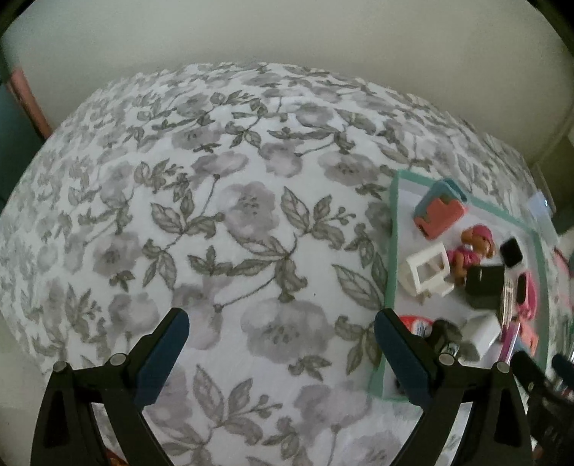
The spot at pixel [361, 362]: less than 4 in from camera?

No

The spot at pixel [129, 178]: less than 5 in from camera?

No

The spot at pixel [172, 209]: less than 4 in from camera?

No

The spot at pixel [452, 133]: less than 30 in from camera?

Yes

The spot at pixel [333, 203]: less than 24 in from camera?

Yes

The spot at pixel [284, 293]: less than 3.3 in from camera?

No

